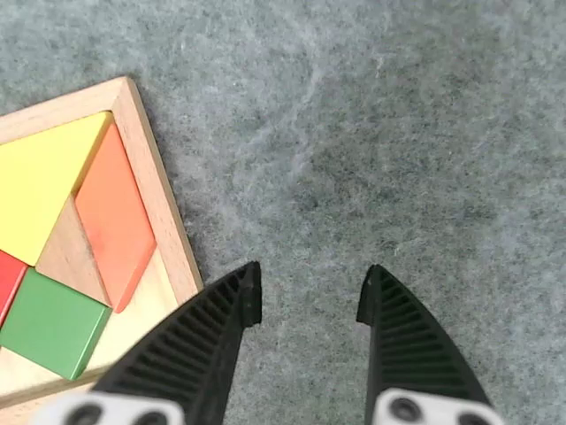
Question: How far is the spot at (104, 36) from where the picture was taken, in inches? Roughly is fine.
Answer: 7 in.

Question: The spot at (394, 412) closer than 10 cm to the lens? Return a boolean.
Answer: True

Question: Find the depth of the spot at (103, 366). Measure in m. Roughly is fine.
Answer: 0.18 m.

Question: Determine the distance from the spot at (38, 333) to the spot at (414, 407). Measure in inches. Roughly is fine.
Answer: 6 in.

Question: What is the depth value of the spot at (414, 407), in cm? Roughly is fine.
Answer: 8 cm.

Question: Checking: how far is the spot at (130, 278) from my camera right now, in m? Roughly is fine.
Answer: 0.17 m.

